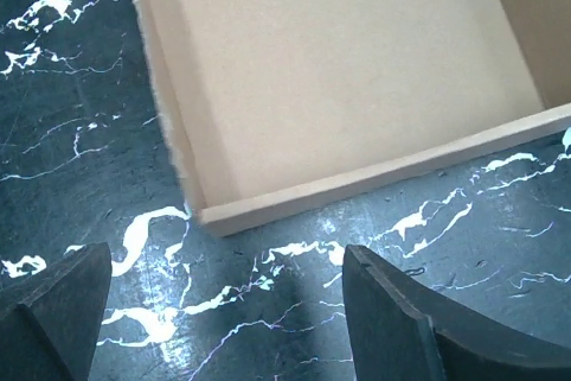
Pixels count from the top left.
how far is the cardboard near (383, 40) off the gripper centerline, left or right? Tell me briefly.
=> From here, 3.2 inches to the right.
